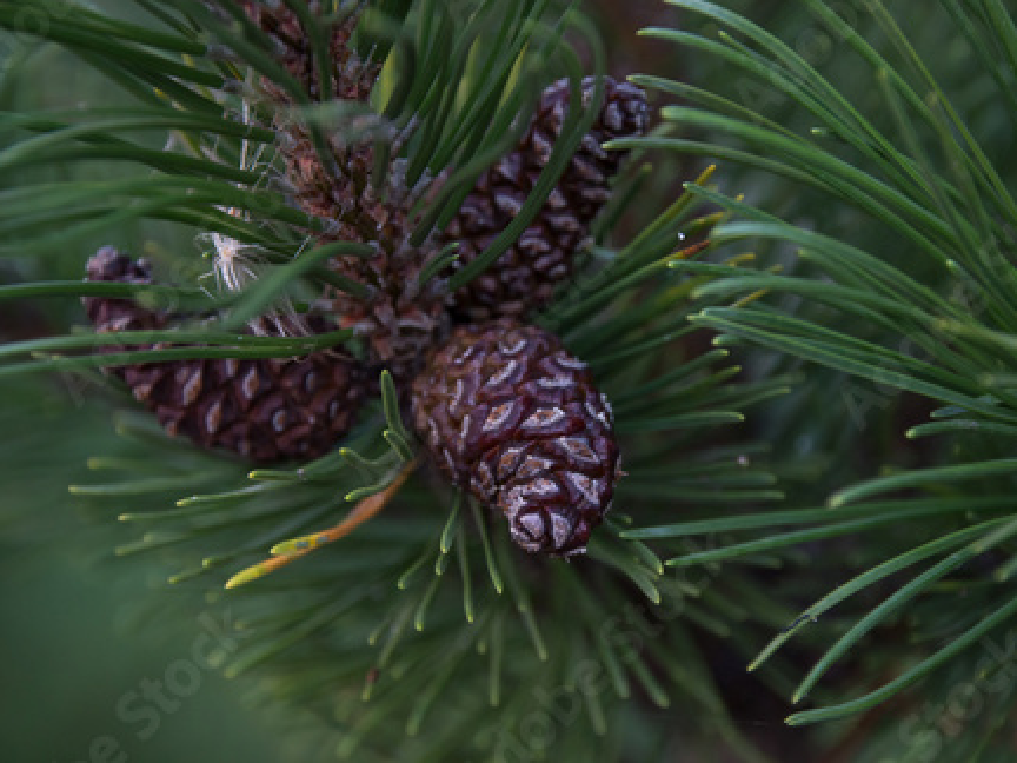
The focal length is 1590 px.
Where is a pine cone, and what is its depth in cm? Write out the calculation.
Pixel: (229, 385)
Opposite edges: (88, 316), (342, 436)
Span in pixels = √((342 − 88)² + (436 − 316)²) = 281 px
Actual span ≈ 4.0 cm
Depth = focal length × actual span / span in pixels = 1590 × 4.0 / 281 = 22.6 cm
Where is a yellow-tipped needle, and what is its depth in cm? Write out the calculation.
Pixel: (326, 535)
Opposite edges: (227, 587), (417, 465)
Span in pixels = √((417 − 227)² + (587 − 465)²) = 226 px
Actual span ≈ 3.0 cm
Depth = focal length × actual span / span in pixels = 1590 × 3.0 / 226 = 21.1 cm
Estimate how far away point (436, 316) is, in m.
0.228
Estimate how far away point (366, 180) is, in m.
0.210
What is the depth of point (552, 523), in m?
0.203
